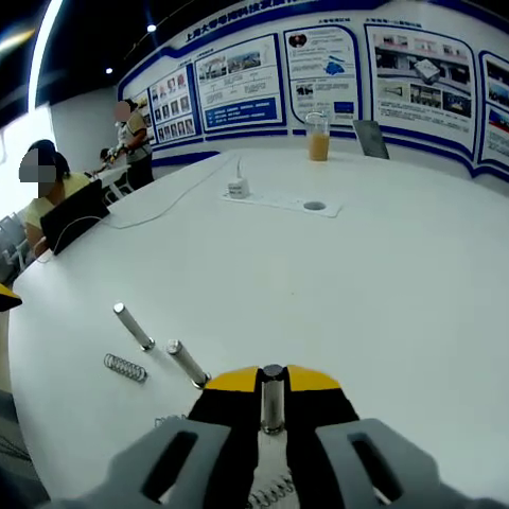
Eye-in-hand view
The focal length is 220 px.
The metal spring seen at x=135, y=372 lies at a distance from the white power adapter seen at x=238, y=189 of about 15.3 in.
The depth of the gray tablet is 36.0 in.
